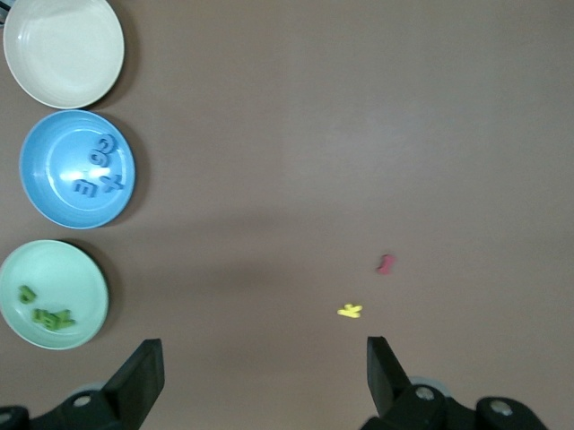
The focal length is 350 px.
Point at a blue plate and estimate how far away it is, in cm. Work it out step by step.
Location: (76, 160)
Endpoints: (77, 110), (77, 227)
Apparent span = 227 − 110 = 117 px
True span ≈ 19.6 cm
Distance from the camera = focal length × true span ÷ apparent span = 350 × 19.6 ÷ 117 = 58.6 cm
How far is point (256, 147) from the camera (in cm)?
57.5
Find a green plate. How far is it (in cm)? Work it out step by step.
Location: (65, 278)
Endpoints: (54, 240), (54, 348)
Apparent span = 348 − 240 = 108 px
True span ≈ 19.6 cm
Distance from the camera = focal length × true span ÷ apparent span = 350 × 19.6 ÷ 108 = 63.5 cm
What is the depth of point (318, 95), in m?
0.56
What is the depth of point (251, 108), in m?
0.57
